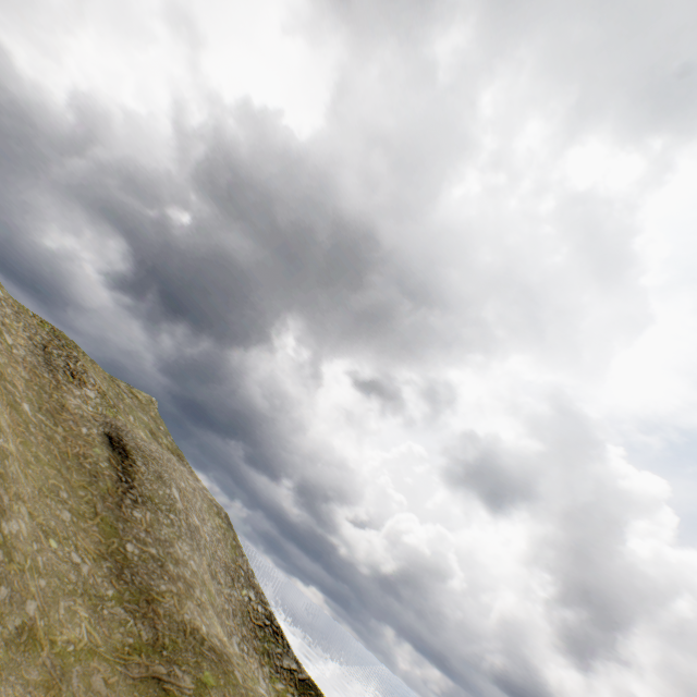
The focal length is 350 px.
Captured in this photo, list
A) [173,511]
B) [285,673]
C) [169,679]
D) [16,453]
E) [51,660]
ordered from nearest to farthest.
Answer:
[51,660] < [169,679] < [16,453] < [173,511] < [285,673]

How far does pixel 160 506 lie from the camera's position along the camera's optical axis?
3086cm

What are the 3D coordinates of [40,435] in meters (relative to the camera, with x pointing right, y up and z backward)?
(-21.22, -5.97, -24.03)

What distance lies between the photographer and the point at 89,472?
2652cm

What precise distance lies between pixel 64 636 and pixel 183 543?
51.7 feet

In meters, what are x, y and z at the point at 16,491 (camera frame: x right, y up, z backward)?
(-15.91, -6.87, -16.72)

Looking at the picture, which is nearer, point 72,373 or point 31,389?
point 31,389

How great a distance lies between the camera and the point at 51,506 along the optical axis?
1975 cm

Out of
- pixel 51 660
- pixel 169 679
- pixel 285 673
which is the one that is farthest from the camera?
pixel 285 673

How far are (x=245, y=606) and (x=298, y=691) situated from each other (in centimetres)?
959

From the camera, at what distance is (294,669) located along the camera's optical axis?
37.7 metres

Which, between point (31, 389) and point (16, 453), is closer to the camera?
point (16, 453)

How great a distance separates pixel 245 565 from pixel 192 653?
2796 cm

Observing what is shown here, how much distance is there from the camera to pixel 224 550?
4238cm

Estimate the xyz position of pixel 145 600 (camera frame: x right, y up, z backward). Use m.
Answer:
(-12.08, -14.99, -20.72)

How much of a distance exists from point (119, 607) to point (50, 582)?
194 inches

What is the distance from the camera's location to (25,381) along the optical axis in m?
27.0

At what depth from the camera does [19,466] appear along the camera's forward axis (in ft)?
60.3

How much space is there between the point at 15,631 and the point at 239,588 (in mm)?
32631

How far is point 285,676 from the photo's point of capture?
119ft

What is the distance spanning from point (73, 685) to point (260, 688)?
13.5 metres

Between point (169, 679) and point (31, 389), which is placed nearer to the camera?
point (169, 679)

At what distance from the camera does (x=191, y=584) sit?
1029 inches
